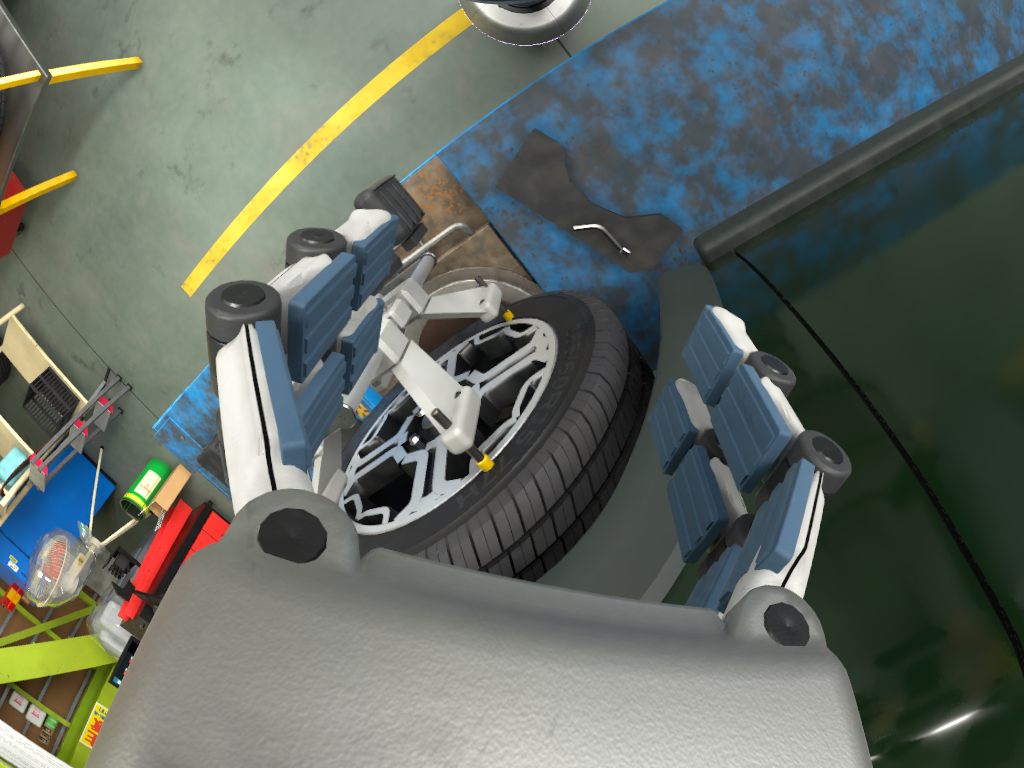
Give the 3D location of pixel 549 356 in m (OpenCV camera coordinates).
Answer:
(0.049, -0.036, 0.668)

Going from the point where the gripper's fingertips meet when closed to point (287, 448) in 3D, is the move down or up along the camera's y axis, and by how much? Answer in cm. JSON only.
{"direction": "down", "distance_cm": 2.0}

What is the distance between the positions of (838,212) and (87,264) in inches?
117.64

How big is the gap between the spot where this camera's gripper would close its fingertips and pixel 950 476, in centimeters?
29.2

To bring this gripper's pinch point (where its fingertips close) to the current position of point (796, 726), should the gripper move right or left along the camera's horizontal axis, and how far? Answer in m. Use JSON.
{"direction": "right", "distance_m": 0.025}

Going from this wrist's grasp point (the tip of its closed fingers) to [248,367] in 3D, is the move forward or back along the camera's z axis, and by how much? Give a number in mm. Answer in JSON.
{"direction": "back", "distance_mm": 76}

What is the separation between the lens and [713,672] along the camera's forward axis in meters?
0.047

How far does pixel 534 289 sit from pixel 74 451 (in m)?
2.759

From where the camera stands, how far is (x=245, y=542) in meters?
0.047

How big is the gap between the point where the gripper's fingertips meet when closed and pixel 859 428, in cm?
29.9

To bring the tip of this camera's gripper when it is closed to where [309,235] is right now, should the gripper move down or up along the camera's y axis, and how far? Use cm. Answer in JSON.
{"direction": "up", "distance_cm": 2.3}

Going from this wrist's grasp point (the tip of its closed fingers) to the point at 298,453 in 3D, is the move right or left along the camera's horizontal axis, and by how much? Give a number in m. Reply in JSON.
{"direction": "left", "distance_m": 0.035}

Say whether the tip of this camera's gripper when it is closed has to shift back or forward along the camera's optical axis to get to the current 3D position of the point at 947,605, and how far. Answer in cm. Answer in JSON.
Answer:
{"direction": "forward", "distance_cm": 3.9}

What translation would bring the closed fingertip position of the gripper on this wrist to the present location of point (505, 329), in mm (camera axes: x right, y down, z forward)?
(-17, -78, 694)

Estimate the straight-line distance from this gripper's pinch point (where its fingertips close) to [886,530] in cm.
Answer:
26.5

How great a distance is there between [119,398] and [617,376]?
9.493ft

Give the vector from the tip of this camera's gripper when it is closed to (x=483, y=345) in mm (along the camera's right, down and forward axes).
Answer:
(-55, -53, 717)

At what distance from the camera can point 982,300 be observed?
0.291 m

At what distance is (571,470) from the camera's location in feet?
1.705

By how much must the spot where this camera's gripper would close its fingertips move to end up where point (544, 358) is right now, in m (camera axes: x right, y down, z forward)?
(0.036, -0.022, 0.525)
